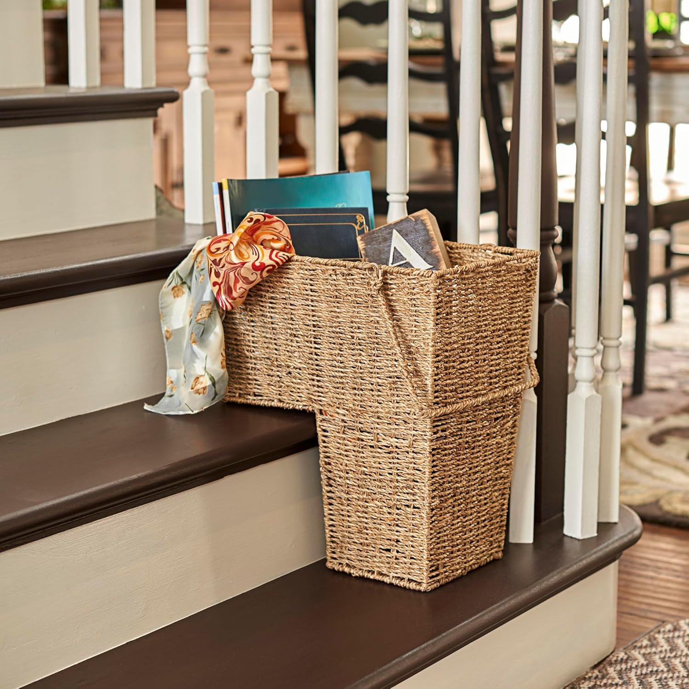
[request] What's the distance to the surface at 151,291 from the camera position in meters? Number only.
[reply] 2.01
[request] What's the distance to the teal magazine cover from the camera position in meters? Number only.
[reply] 2.03
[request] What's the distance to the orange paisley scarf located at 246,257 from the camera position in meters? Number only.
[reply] 1.89
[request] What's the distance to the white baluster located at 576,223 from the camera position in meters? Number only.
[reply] 2.11
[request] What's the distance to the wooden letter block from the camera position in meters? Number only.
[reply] 1.94
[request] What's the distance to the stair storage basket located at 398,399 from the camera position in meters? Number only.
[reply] 1.86
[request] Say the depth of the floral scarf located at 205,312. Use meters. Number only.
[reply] 1.96
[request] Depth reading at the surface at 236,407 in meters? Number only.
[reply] 2.01
